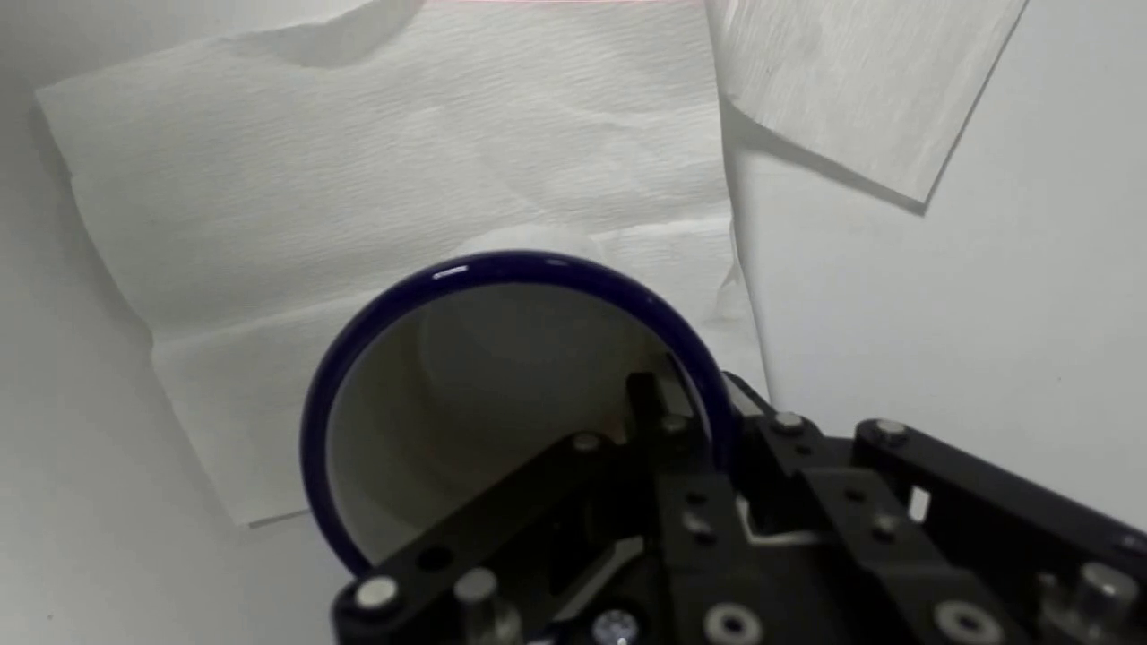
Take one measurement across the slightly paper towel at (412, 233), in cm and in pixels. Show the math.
Real size ~ 19.9 cm
Opposite edges: (132, 305), (721, 154)
Apparent size = sqrt((721 - 132)**2 + (305 - 154)**2) = 608 px
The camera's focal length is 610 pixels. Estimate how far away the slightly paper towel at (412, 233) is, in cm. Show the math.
Depth = focal length * real size / apparent size = 610 * 19.9 / 608 = 20.0 cm
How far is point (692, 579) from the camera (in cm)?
7.7
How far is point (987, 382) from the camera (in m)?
0.219
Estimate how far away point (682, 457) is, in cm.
11.4
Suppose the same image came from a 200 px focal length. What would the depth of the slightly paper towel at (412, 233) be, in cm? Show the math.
Depth = focal length * real size / apparent size = 200 * 19.9 / 608 = 6.5 cm
